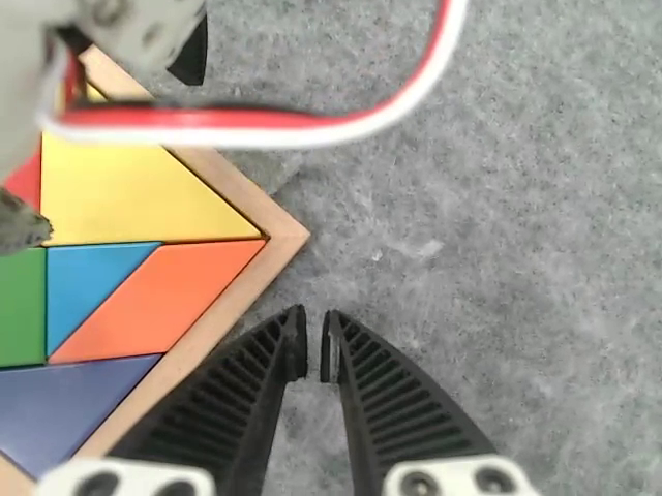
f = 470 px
Question: Of the two, the spot at (382, 94) and the spot at (76, 389), which one is farther back? Use a full sentence.
Answer: Of the spot at (382, 94) and the spot at (76, 389), the more remote from the camera is the spot at (382, 94).

Question: If I'm looking through this camera, how far away is the spot at (305, 50)? Use a full sentence.
Answer: The z-distance from the camera to the spot at (305, 50) is 19.4 centimetres.

Question: Give an estimate of the distance between the spot at (331, 66) and the spot at (382, 94). Use a full sentence.
Answer: The distance from the spot at (331, 66) to the spot at (382, 94) is 2.4 centimetres.

Question: Estimate how far from the lens the spot at (592, 273) is. Use a full sentence.
Answer: The photo places the spot at (592, 273) at a depth of 20.2 centimetres.

Question: Checking: how far is the spot at (592, 273) from the spot at (565, 470)? Use a full sentence.
Answer: The distance from the spot at (592, 273) to the spot at (565, 470) is 8.1 centimetres.

Question: Estimate, in the real 3D scene, the distance from the spot at (609, 439) to the spot at (305, 50). Use a full sentence.
Answer: Between the spot at (609, 439) and the spot at (305, 50), the distance is 20.0 centimetres.

